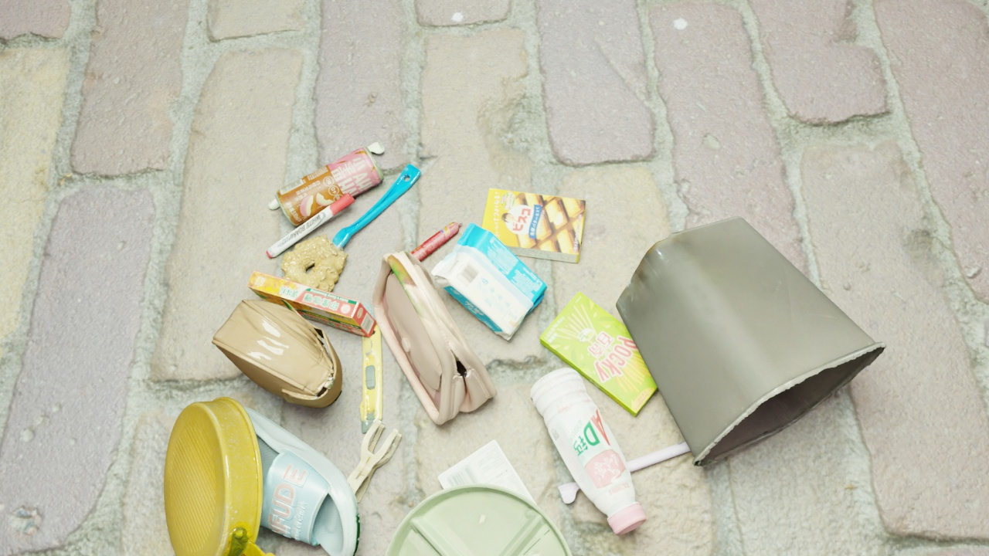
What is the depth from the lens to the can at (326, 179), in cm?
101.2
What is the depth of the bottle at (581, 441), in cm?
83.5
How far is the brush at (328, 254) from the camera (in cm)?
100.3
